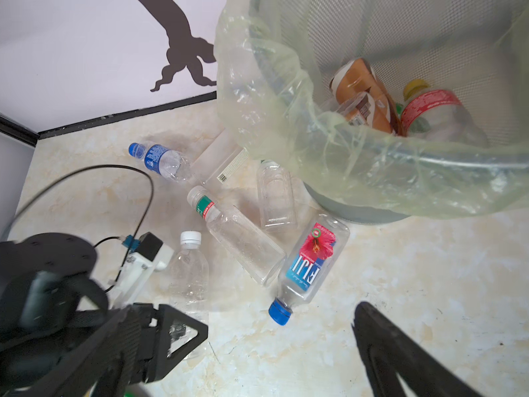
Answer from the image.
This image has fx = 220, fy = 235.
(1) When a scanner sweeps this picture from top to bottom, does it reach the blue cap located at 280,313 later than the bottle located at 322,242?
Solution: Yes
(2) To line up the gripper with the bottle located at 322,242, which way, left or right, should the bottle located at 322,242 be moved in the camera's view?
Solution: Left
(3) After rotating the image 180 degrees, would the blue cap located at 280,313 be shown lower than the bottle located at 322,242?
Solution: No
